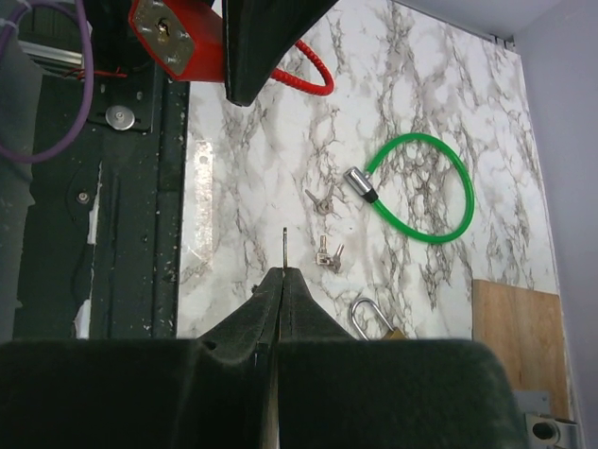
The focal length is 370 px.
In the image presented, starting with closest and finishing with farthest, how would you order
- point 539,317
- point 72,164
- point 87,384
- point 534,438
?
point 87,384
point 72,164
point 534,438
point 539,317

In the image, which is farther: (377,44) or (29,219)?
(377,44)

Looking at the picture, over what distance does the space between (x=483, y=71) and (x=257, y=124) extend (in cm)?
52.6

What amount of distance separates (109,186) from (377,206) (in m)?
0.36

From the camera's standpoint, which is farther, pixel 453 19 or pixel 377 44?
pixel 453 19

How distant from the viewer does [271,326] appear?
0.09 m

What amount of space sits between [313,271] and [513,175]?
489 mm

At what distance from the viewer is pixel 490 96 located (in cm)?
74.0

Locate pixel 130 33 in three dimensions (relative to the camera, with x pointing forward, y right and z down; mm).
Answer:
(369, -168, -191)

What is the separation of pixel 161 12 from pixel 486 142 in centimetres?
71.3

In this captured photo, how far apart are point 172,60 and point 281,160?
1.241ft

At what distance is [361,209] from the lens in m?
0.55

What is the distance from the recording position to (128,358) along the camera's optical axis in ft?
0.11

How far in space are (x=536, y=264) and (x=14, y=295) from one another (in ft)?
2.63

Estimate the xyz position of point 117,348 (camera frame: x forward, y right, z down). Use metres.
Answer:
(0.034, -0.017, 0.011)

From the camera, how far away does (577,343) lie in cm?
68.5

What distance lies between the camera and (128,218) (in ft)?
1.35

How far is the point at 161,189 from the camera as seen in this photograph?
0.44 m

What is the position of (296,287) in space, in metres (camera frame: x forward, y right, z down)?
(0.118, -0.001, 0.020)

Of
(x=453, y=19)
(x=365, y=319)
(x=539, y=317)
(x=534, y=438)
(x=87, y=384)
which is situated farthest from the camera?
(x=453, y=19)

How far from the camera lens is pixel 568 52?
0.74 meters

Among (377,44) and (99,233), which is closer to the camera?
(99,233)

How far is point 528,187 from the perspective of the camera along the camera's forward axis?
73.5 cm
